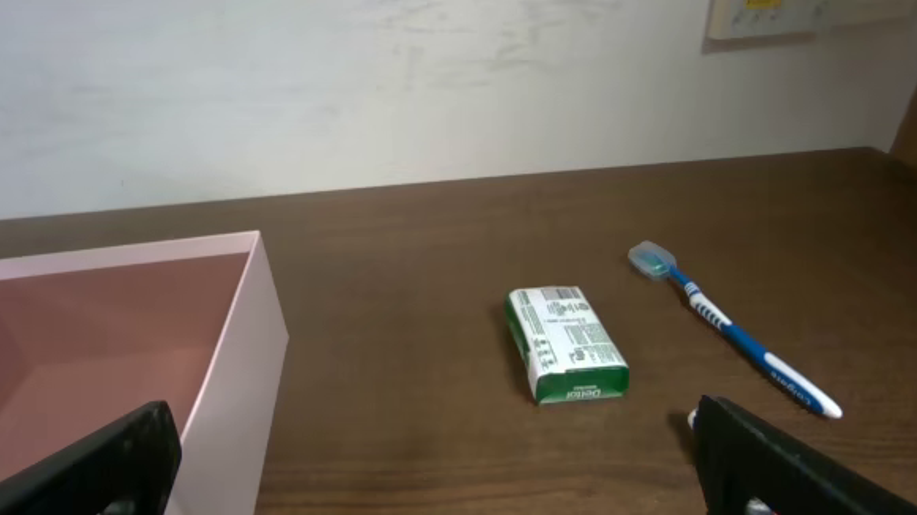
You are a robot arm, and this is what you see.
Say how far the tool tip is from the toothbrush. Answer in millimetres. Format: JSON -> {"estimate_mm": 323}
In the approach direction, what's the distance between the fingertips and the packet, in millimetres? Format: JSON -> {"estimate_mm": 194}
Lateral shift needed to align the end effector with the packet, in millimetres? Format: JSON Positive means right. -> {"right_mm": 89}
